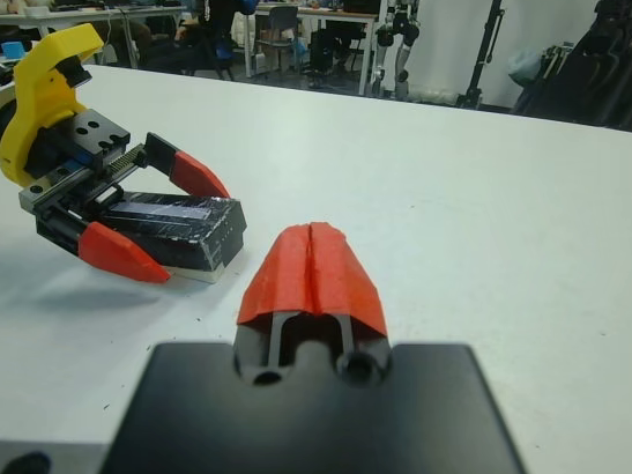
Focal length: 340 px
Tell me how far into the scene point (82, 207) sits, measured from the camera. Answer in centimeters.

22.1 cm.

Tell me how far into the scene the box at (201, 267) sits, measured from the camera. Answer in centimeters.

22.7 cm.

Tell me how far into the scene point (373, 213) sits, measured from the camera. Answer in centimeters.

32.7 cm.

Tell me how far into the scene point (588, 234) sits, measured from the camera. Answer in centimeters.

31.4 cm.

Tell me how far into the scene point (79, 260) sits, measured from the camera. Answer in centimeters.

24.9 cm.

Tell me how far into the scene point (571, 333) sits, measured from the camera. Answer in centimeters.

21.5 cm.

